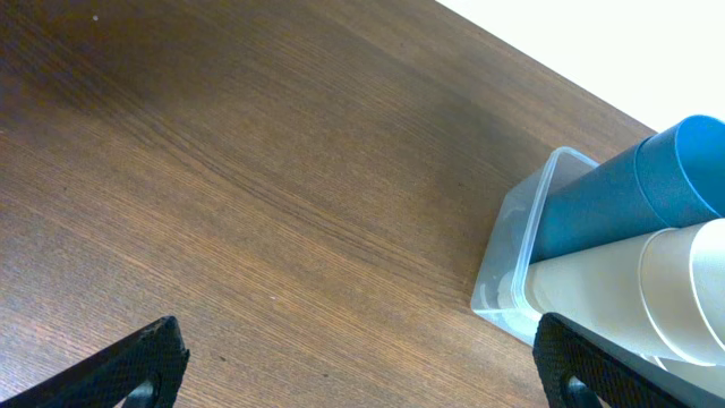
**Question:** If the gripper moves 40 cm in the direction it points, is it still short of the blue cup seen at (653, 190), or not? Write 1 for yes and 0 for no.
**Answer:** 0

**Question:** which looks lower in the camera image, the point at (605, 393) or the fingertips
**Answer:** In the camera image, the point at (605, 393) appears lower than the fingertips.

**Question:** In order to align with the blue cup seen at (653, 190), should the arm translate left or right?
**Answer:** In the photo, the blue cup seen at (653, 190) is found to the right of the gripper.

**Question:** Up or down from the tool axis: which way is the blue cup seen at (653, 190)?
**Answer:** For pointing at the blue cup seen at (653, 190), the required vertical shift in the tool frame is down.

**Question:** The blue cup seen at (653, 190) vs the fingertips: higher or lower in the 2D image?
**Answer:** The blue cup seen at (653, 190) is higher in the 2D image.

